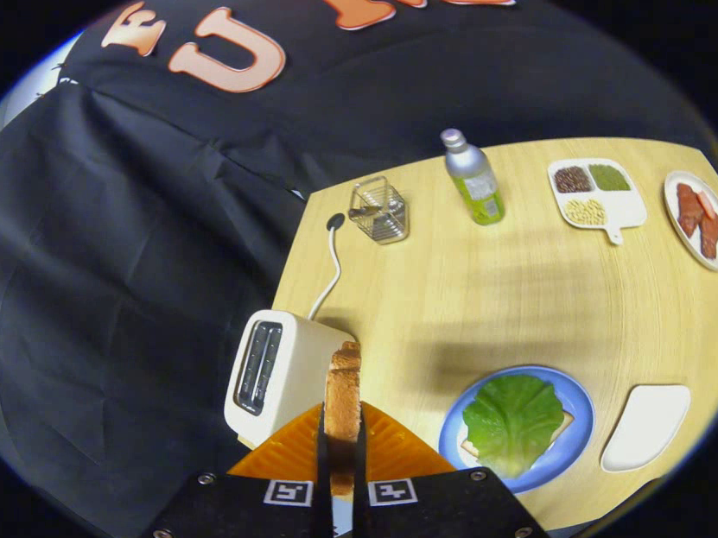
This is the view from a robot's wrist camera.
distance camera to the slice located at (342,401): 11 cm
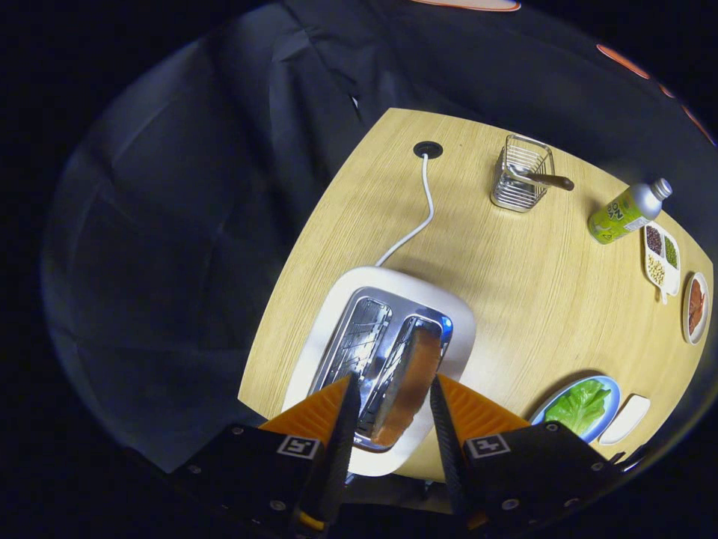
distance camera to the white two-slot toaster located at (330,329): 20 cm
